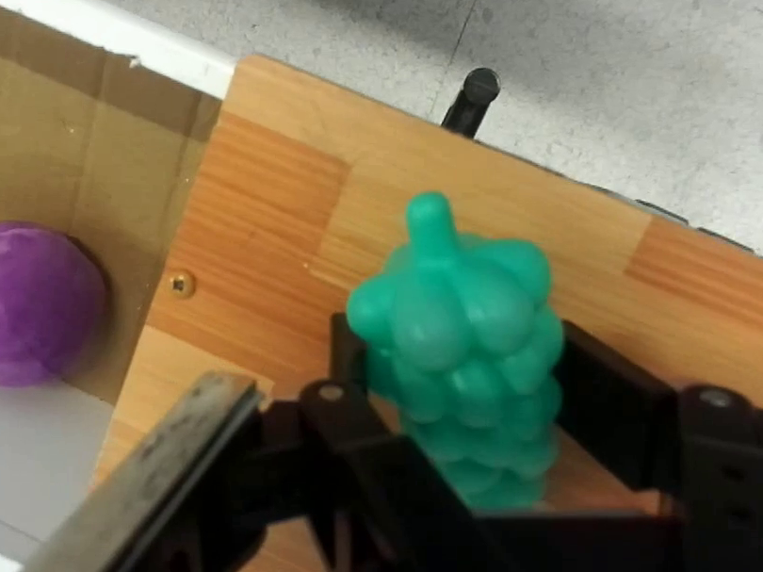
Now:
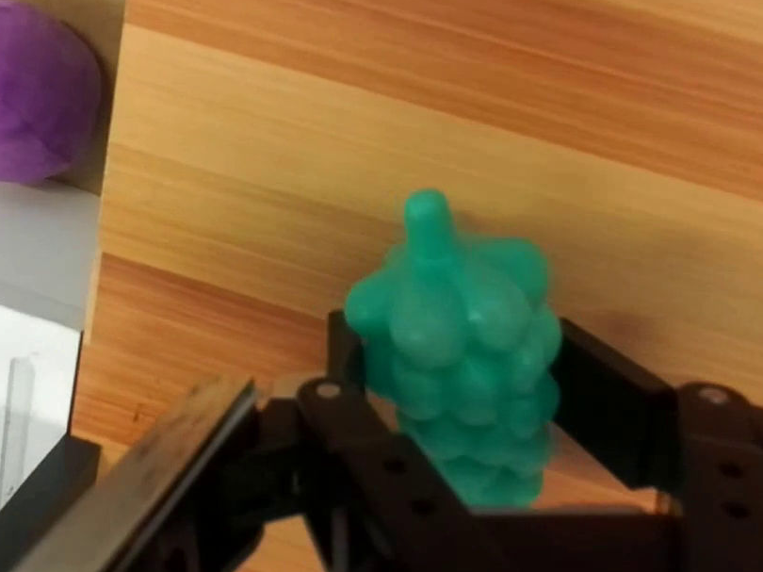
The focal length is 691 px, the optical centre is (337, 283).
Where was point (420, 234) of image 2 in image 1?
moved
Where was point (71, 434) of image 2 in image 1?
out of view
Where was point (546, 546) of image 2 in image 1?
on the gripper
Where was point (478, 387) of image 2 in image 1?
moved
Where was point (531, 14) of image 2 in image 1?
hidden
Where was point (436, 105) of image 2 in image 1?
hidden
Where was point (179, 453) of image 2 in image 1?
on the gripper
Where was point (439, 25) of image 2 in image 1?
hidden
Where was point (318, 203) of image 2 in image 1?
hidden
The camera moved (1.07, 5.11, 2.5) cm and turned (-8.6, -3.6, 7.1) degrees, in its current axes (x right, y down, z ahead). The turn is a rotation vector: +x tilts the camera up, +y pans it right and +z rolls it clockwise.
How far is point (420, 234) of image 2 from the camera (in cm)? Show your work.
Same point in image 1: it moved, so can't triangulate
Depth: about 14.3 cm
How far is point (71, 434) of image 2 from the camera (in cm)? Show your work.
Same point in image 1: out of view, so can't triangulate
Depth: about 21.1 cm
